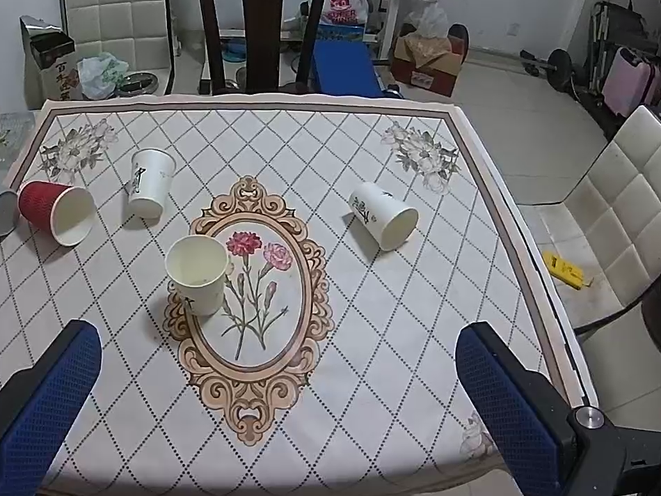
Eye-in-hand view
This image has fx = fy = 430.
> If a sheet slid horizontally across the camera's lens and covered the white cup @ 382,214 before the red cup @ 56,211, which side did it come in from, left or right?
Right.
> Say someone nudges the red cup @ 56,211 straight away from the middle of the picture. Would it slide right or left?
Left.
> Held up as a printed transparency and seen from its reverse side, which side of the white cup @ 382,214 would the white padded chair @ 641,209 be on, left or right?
Left.
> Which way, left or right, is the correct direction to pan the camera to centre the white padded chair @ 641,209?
Right.
